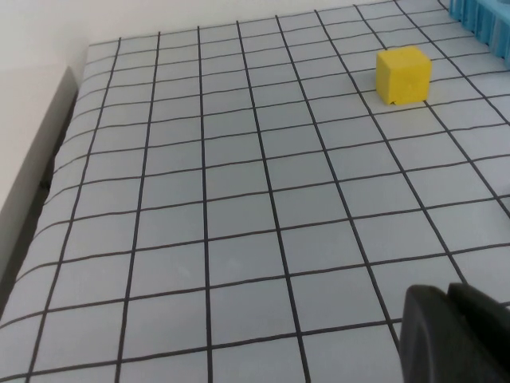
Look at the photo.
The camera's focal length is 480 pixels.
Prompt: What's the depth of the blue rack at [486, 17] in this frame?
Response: 51.6cm

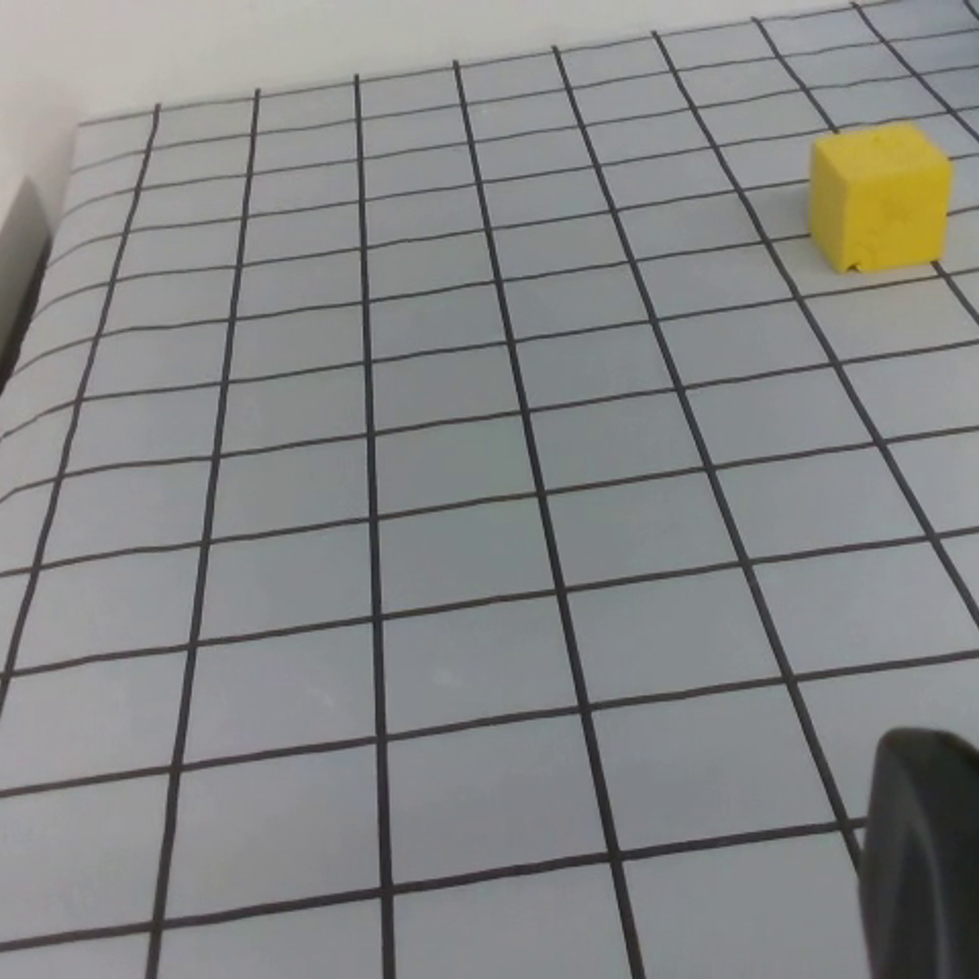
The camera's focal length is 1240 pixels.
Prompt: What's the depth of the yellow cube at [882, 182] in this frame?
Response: 43.2cm

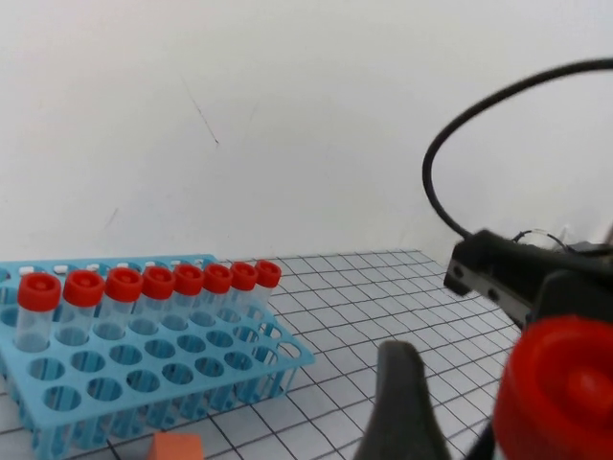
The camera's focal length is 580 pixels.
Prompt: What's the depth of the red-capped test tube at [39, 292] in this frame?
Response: 44.0cm

